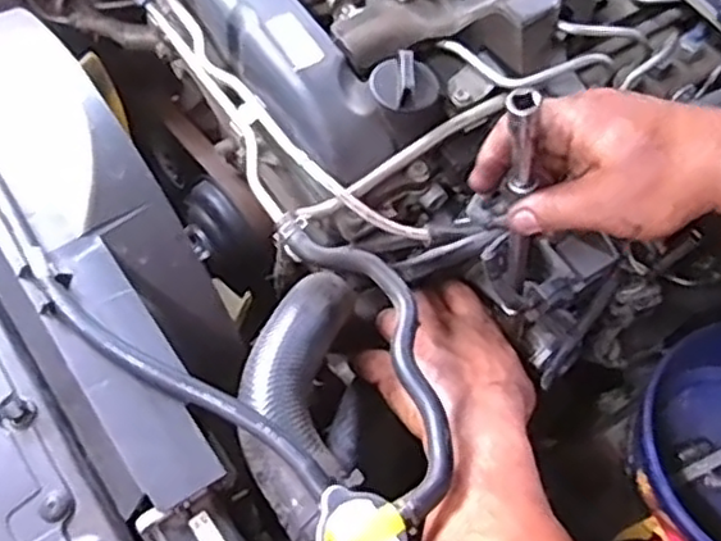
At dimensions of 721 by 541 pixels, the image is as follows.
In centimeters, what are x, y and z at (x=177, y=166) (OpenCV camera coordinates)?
(-20.0, -11.4, 88.2)

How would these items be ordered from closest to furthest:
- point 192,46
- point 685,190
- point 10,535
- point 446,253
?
point 685,190 → point 10,535 → point 446,253 → point 192,46

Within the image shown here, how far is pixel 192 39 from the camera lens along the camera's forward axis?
0.605m

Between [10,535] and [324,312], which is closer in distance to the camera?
[10,535]

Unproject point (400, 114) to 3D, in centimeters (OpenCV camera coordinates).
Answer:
(2.8, -10.8, 55.4)

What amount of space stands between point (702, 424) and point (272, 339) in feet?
1.237

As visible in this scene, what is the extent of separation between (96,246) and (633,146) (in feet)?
1.052

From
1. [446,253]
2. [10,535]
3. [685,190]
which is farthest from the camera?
[446,253]

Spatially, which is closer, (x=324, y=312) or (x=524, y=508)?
(x=524, y=508)

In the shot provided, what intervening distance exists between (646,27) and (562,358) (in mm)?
272

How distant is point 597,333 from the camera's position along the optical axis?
2.136 ft

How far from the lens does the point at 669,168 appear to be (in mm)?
389

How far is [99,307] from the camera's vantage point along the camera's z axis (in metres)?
0.479

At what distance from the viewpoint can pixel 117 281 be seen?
491 mm

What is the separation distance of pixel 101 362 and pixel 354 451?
0.594ft

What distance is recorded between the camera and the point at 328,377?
0.731 meters

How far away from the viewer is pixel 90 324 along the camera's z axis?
0.464m

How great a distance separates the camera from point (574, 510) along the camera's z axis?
0.627 meters

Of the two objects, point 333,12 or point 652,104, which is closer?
point 652,104

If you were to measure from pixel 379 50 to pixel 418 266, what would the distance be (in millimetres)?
160

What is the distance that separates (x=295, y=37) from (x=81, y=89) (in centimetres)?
14.9

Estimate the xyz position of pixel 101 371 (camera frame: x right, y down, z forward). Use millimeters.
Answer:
(-148, 58, 459)

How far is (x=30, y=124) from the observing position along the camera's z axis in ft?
1.768
